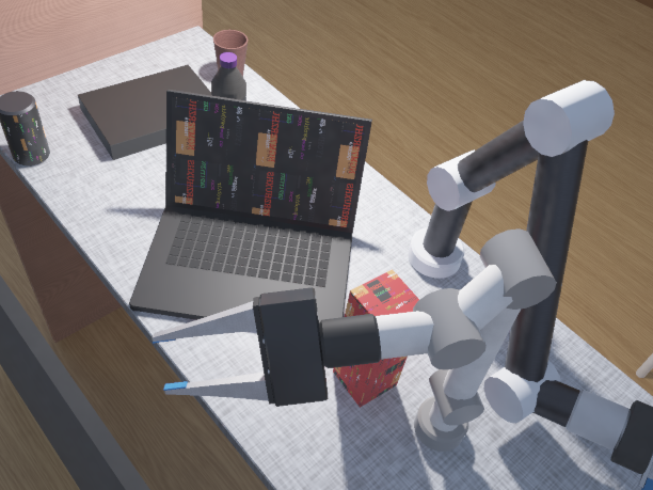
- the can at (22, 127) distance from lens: 45 inches.
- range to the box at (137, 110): 50 inches.
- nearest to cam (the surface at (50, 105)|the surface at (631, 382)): The surface at (631, 382).
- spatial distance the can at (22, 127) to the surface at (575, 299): 71 inches.
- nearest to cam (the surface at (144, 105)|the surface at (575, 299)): The surface at (144, 105).
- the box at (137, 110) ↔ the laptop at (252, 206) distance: 13 inches.
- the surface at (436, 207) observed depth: 41 inches.
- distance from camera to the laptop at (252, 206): 45 inches.
